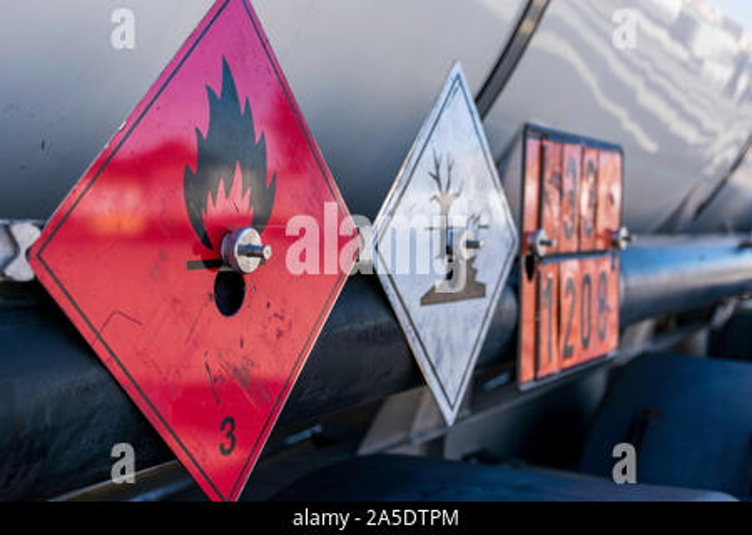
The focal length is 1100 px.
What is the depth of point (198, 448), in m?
0.775
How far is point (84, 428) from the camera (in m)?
0.702
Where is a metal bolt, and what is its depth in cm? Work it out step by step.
Position in the image: (244, 249)
Endpoints: (223, 243), (269, 258)
Size in the image = √((269 − 223)² + (258 − 243)²) = 48 px
Actual size ≈ 3.5 cm
Distance from the camera = focal length × actual size / size in the image = 1100 × 3.5 / 48 = 80.2 cm
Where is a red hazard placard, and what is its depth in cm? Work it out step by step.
Position in the image: (569, 253)
Endpoints: (562, 373), (572, 136)
Size in the image = √((572 − 562)² + (373 − 136)²) = 237 px
Actual size ≈ 28.4 cm
Distance from the camera = focal length × actual size / size in the image = 1100 × 28.4 / 237 = 131.8 cm
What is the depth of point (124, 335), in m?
0.723
